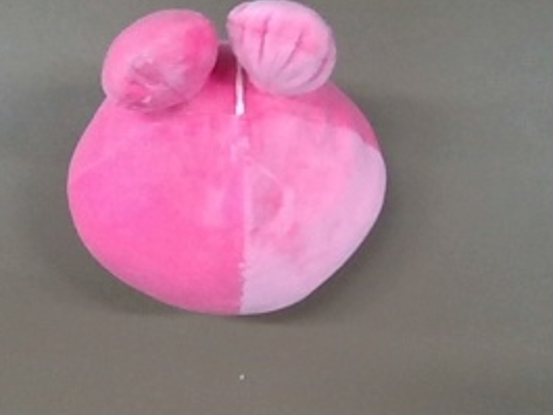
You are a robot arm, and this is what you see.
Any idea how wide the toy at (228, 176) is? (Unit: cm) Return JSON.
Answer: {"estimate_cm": 17.8}
